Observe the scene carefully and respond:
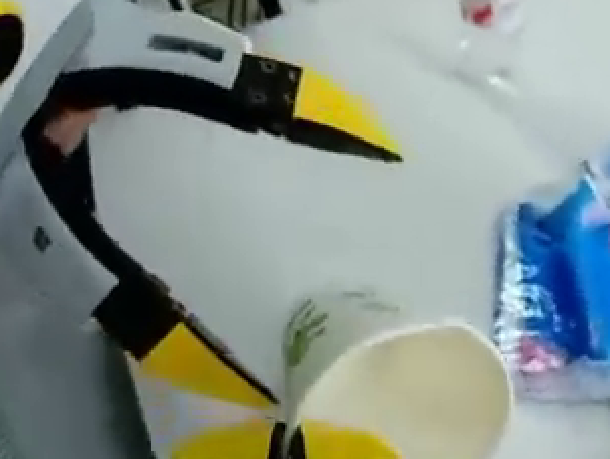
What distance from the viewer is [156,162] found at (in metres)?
0.391

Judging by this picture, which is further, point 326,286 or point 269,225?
point 269,225

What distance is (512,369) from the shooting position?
216 mm

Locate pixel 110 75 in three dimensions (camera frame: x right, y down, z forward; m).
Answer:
(-0.066, -0.053, 0.129)

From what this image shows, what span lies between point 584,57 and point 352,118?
425mm

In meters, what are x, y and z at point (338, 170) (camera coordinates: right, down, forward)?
(0.027, -0.047, 0.338)

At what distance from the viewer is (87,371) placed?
0.851 ft

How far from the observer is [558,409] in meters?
0.195

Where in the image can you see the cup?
[407,391]

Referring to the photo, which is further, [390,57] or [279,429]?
[390,57]

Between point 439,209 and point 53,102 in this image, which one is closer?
point 53,102

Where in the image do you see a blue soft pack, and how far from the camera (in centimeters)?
(570,296), 21.4 centimeters

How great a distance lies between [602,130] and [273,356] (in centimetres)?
34.3

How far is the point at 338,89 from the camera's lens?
14.5 cm

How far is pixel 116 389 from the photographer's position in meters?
0.262

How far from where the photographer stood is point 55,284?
4.82 inches

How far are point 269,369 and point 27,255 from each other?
163mm

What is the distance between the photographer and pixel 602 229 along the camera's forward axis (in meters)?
0.240

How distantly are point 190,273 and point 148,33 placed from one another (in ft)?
0.657
